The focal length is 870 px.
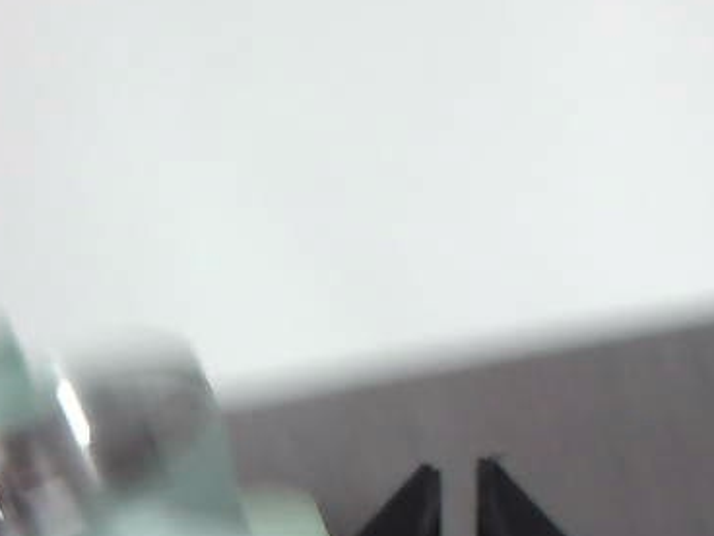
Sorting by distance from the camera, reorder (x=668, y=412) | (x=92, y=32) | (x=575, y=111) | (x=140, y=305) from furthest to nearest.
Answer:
(x=140, y=305) > (x=92, y=32) > (x=575, y=111) > (x=668, y=412)

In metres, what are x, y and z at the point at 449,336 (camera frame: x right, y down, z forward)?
(0.079, 0.060, 0.751)

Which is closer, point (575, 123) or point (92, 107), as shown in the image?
point (575, 123)

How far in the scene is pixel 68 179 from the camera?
0.779 meters

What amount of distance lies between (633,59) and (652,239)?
0.474ft

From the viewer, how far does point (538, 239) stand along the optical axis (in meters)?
0.710

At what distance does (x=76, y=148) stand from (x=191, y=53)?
0.435 feet

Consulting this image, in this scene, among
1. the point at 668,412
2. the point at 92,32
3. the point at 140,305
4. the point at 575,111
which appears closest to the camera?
the point at 668,412

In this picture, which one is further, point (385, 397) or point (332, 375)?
point (332, 375)

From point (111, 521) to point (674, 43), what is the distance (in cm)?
53.1

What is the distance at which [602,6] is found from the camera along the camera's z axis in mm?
648

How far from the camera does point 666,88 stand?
655mm

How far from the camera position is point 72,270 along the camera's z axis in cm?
80.5

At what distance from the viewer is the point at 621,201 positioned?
68.6 cm

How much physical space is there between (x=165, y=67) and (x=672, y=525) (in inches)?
20.66

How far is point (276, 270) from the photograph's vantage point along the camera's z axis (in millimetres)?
766

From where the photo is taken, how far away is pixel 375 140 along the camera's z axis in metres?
0.715

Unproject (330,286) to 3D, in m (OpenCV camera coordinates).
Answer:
(-0.022, 0.016, 0.760)

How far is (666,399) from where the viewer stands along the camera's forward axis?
1.838ft

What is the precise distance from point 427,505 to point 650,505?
15.12 inches

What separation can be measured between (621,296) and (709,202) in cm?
10.3

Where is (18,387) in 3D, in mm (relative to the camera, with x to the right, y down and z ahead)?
(-128, 46, 352)

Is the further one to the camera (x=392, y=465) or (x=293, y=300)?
(x=293, y=300)
